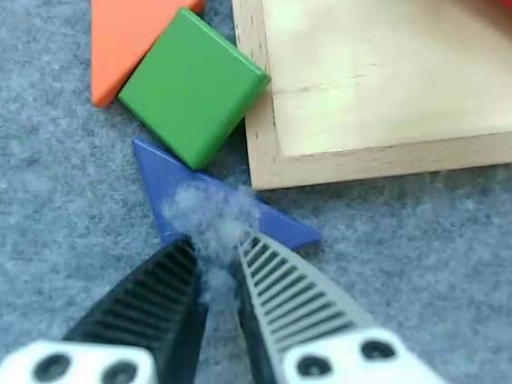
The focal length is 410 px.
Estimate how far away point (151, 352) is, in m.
0.077
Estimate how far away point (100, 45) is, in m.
0.127
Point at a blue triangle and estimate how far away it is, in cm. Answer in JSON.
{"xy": [165, 174], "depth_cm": 12.4}
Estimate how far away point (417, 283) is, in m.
0.127
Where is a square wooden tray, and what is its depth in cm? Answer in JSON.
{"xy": [403, 70], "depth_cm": 13.0}
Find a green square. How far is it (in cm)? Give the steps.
Location: (195, 84)
Endpoints: (157, 134), (227, 42)
Span in pixels = sqrt((227 - 157)^2 + (134 - 42)^2) = 116 px
True span ≈ 3.4 cm
Depth = focal length * true span / span in pixels = 410 * 3.4 / 116 = 12.0 cm
